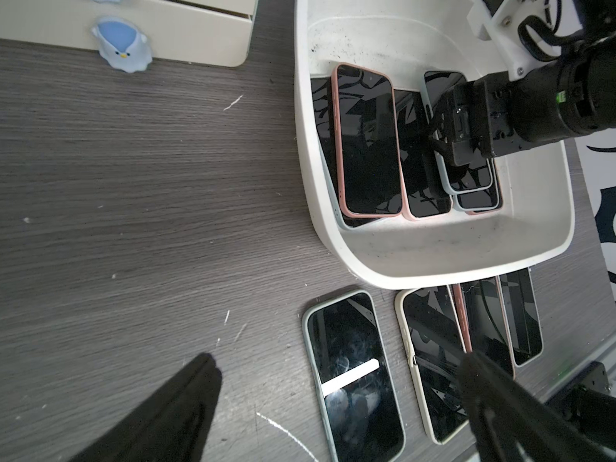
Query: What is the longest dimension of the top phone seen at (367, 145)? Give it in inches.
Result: 5.9 inches.
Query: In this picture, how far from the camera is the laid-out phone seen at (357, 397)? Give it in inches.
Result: 9.4 inches.
